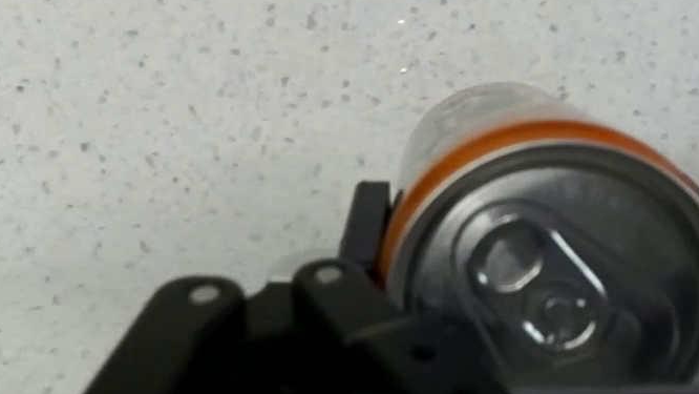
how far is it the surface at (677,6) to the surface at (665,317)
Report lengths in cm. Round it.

About 14 centimeters.

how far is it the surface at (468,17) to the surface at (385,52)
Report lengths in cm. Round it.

About 3 centimeters.

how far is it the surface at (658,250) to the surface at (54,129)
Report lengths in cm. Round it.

About 20 centimeters.

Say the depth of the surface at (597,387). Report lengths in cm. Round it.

It's roughly 13 centimeters from the lens.

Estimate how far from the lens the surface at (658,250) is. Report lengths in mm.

The surface at (658,250) sits about 127 millimeters away.

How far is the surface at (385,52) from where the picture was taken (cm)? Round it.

It's 24 centimeters away.

